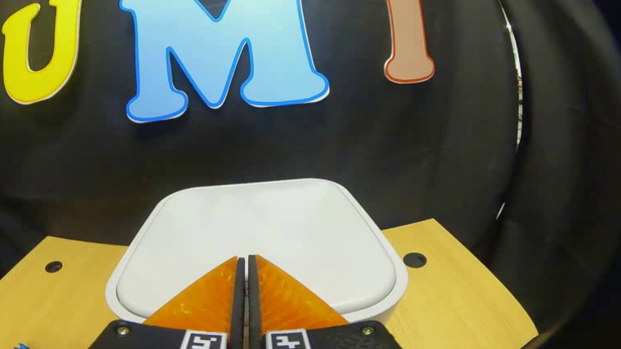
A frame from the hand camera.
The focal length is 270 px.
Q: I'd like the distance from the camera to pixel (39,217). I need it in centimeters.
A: 40.1 cm
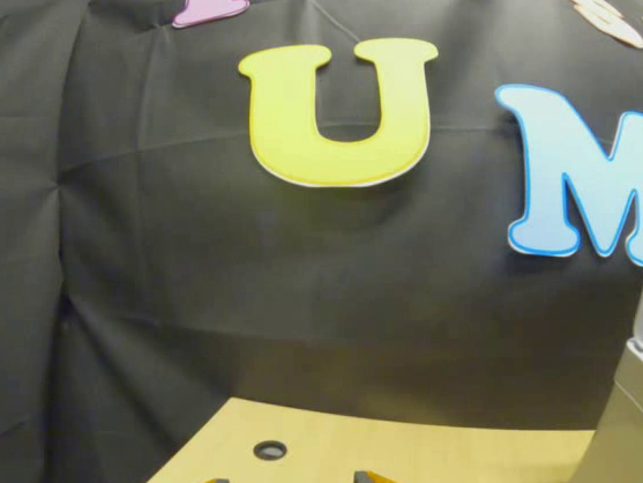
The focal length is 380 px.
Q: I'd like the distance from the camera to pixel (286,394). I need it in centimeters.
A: 67.1 cm
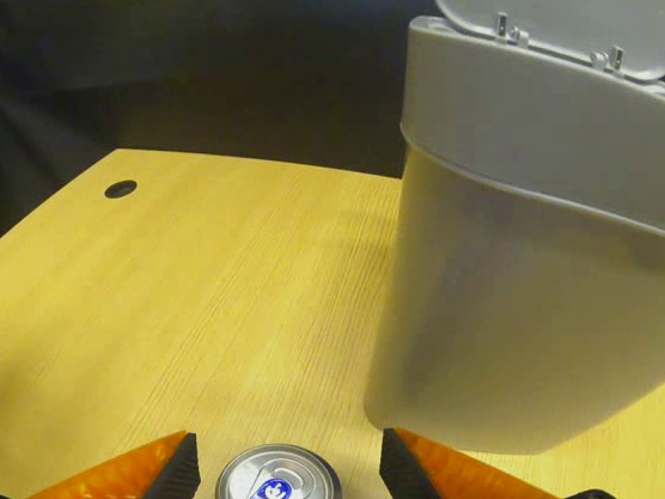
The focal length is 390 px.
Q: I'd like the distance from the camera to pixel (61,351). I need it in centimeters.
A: 28.7 cm
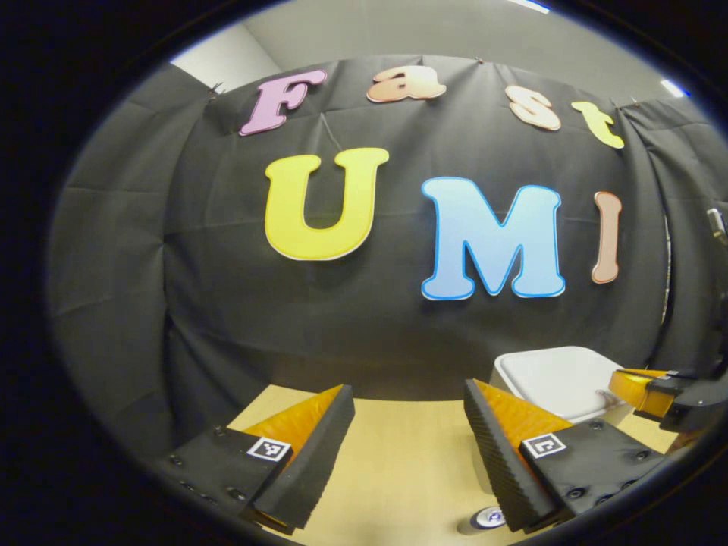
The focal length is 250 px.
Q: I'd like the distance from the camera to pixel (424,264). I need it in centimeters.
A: 57.4 cm
